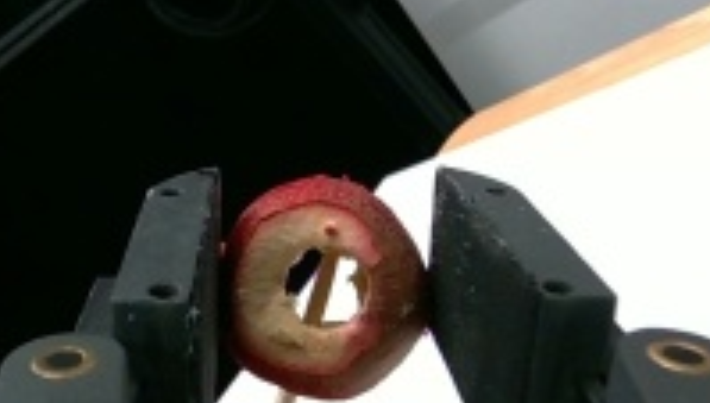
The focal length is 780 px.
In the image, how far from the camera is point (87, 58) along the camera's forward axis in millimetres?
1329

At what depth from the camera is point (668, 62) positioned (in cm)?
41.2

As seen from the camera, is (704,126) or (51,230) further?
(51,230)

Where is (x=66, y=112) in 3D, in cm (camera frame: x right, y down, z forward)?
(-50.0, -15.4, 128.8)

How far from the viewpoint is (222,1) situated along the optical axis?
1519mm

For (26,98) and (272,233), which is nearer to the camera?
(272,233)

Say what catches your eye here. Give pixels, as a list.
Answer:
- end strawberry ring [326, 287]

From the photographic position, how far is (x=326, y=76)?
5.157 ft

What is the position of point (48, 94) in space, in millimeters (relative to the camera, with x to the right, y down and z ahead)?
(-526, -184, 1274)

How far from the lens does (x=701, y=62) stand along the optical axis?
38.5 cm

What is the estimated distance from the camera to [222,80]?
148.1 cm

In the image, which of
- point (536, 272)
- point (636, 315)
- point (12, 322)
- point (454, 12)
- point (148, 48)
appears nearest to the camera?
point (536, 272)

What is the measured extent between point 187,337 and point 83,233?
1282 millimetres

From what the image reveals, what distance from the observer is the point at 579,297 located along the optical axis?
0.237ft

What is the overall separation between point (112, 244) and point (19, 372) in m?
1.294

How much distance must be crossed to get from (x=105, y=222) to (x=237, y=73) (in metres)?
0.405

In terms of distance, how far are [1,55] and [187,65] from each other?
0.347 meters

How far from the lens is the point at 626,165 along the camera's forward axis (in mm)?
358
